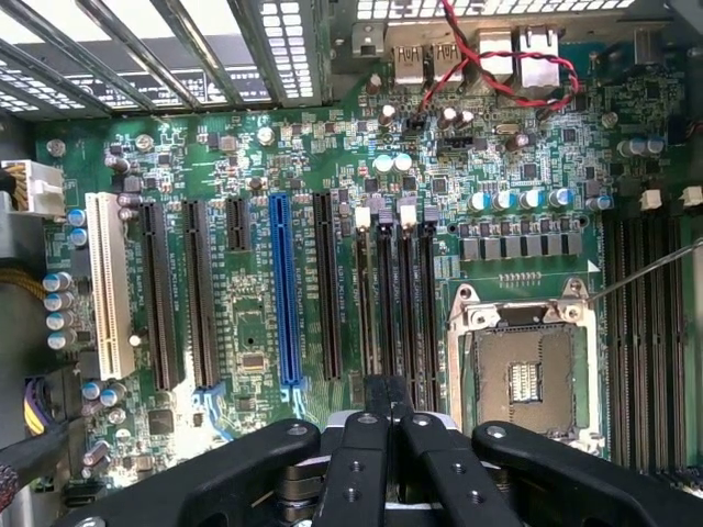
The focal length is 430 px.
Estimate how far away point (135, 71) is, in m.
0.208
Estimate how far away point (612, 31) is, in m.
0.190
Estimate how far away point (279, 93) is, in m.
0.190
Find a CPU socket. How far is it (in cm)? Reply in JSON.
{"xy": [525, 373], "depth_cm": 21.6}
